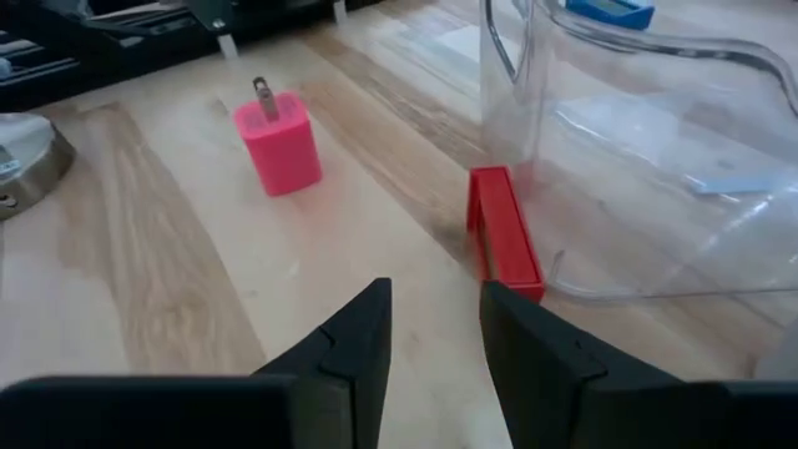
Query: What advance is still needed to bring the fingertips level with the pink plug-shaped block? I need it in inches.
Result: about 4.1 in
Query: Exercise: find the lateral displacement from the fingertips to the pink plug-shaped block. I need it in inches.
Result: left: 2.7 in
